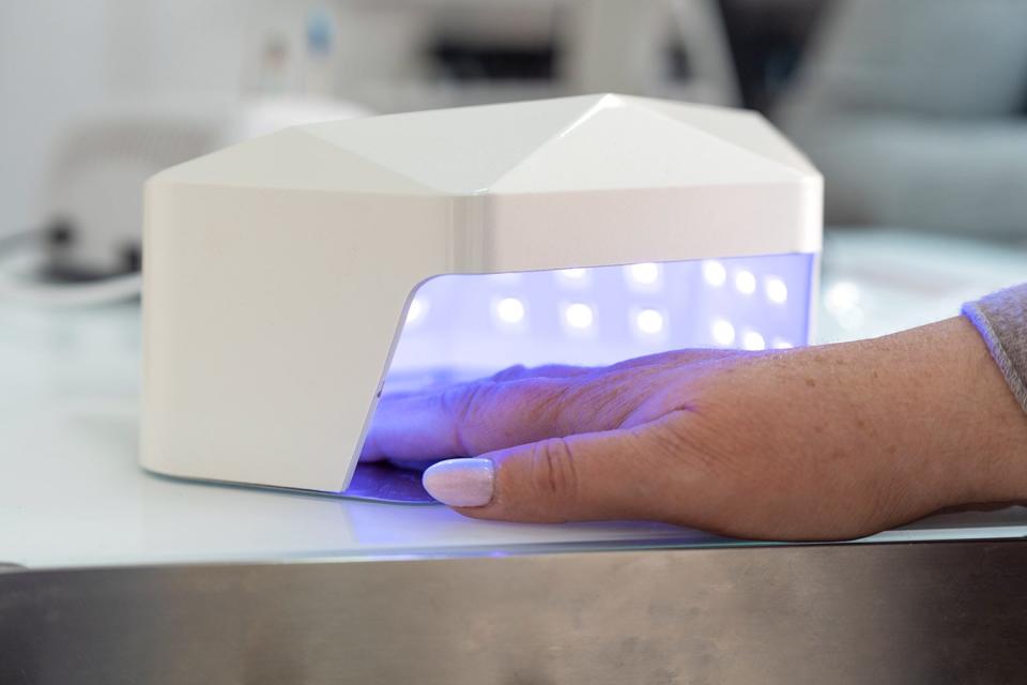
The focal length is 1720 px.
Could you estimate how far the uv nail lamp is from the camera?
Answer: 18.3in.
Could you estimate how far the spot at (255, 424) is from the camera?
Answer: 19.7in.
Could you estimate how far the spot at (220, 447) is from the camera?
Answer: 19.9in.
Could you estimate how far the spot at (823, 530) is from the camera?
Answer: 17.9in.
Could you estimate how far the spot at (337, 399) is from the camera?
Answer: 19.3in.
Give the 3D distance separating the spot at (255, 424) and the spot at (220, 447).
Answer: 0.6in.
